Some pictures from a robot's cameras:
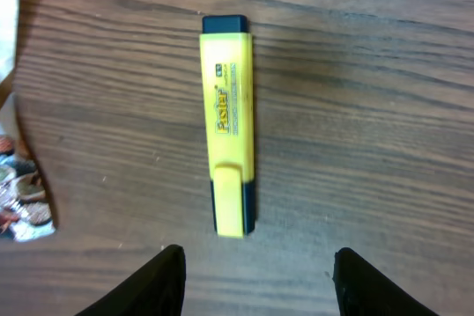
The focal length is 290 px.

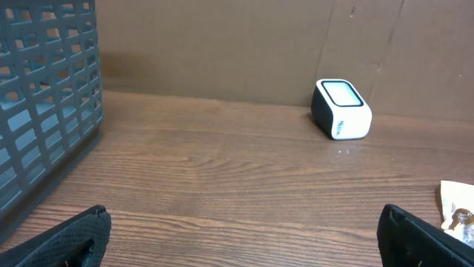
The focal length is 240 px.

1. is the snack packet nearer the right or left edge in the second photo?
Right.
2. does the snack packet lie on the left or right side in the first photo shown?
Left.
